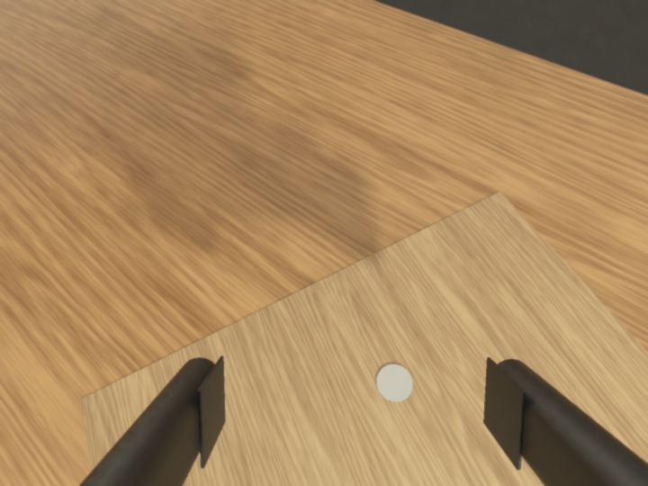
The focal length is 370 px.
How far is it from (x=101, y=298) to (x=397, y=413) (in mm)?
224

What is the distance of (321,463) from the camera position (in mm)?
212

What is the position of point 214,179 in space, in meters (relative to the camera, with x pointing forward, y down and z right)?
(0.318, -0.054, -0.093)

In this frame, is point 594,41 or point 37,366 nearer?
point 37,366

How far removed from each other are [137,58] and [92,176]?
0.162 meters

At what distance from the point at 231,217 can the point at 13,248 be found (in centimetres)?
18.2

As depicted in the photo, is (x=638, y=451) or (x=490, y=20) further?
(x=490, y=20)

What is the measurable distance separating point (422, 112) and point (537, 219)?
0.134 m

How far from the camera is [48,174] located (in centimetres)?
33.9

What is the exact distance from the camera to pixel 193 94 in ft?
1.216

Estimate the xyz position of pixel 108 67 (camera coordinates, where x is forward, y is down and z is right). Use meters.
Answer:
(0.404, -0.190, -0.234)

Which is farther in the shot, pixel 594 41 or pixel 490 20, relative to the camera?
pixel 490 20

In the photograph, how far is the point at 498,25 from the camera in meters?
1.397

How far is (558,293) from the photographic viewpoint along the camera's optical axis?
244mm

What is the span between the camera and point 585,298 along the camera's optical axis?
24.1 cm

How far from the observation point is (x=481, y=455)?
20.6cm

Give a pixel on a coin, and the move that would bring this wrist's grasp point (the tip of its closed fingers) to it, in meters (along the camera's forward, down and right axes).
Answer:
(394, 382), offset (0.101, 0.036, 0.033)

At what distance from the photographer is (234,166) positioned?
1.056ft
